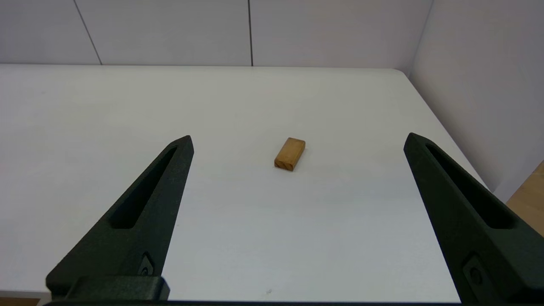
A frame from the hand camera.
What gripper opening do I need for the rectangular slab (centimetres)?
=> 3.0
